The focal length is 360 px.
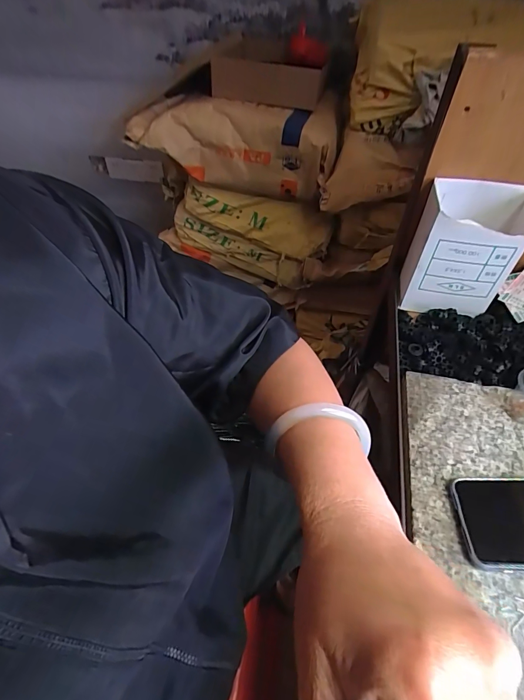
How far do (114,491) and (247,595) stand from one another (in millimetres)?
279

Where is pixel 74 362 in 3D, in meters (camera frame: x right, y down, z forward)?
(-0.100, 0.006, 0.192)

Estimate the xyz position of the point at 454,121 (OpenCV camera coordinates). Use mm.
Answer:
(223, -264, 418)

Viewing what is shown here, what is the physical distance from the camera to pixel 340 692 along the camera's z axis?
4.75 inches

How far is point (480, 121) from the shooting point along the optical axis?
0.405 metres

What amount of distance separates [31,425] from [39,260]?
0.081 metres

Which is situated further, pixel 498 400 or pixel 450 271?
pixel 450 271

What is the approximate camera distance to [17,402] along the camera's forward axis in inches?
6.88

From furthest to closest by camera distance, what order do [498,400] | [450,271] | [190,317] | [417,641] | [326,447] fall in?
[450,271] → [498,400] → [190,317] → [326,447] → [417,641]

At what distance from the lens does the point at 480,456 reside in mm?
374

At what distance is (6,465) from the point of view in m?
0.168

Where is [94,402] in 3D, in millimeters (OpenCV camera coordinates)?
(-94, 29, 203)

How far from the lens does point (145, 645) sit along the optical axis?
10.23 inches

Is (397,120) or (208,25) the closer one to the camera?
(397,120)

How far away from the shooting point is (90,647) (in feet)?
0.680

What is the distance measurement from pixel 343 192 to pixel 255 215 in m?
0.279

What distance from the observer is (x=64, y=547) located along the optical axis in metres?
0.180

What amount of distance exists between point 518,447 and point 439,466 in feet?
0.299

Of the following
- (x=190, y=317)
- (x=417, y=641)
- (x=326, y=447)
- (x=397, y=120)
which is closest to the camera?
(x=417, y=641)

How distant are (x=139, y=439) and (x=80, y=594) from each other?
0.084 meters

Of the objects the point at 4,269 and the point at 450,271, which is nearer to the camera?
the point at 4,269

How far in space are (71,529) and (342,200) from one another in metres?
0.877

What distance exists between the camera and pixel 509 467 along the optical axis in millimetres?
368
